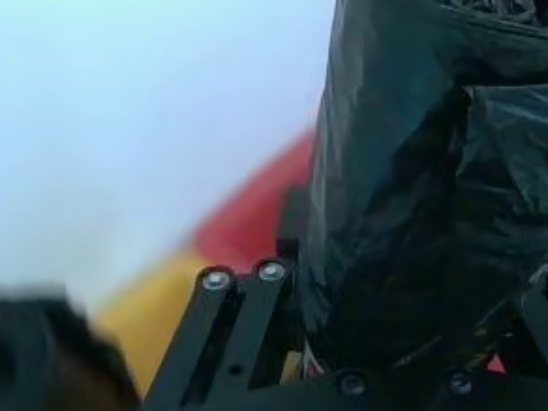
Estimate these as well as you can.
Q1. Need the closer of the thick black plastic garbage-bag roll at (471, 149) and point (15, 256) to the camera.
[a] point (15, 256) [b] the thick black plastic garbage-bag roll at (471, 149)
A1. b

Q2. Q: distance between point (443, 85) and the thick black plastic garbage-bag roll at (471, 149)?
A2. 0.4 inches

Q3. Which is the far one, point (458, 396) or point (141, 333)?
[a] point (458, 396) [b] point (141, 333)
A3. b

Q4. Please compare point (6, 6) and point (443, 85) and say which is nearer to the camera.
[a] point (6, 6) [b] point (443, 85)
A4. b

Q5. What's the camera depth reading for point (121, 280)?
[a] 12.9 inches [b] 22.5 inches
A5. a

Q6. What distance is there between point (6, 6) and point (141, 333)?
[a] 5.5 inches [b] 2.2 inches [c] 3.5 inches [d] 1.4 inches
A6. a

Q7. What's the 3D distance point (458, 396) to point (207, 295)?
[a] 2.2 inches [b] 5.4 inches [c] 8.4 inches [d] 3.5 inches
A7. a

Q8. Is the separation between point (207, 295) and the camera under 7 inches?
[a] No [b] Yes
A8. b

